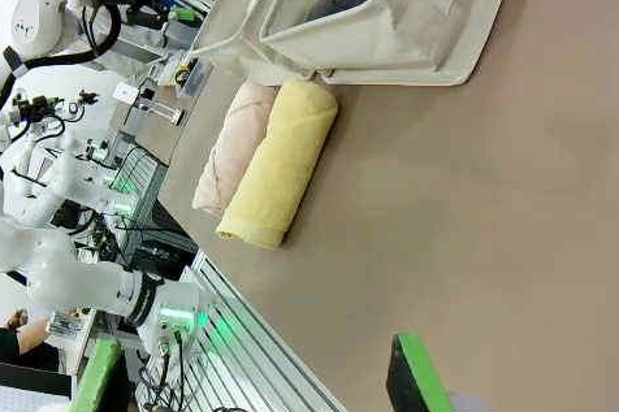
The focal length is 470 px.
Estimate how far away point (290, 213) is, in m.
0.58
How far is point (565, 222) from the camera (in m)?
0.29
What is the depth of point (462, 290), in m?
0.35
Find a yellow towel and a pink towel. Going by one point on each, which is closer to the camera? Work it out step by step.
Yellow towel: at (260, 211), depth: about 55.9 cm
Pink towel: at (241, 137), depth: about 69.8 cm
Comparison: 55.9 < 69.8
Closer to the camera: yellow towel
